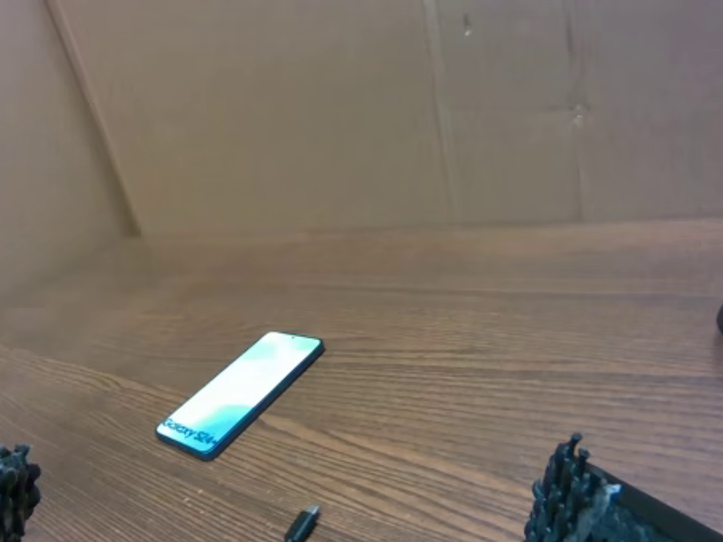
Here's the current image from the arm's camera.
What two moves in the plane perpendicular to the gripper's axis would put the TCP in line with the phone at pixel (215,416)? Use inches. It's 2.5 in left and 8.2 in down.
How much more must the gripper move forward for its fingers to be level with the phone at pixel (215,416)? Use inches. Approx. 10.9 in.
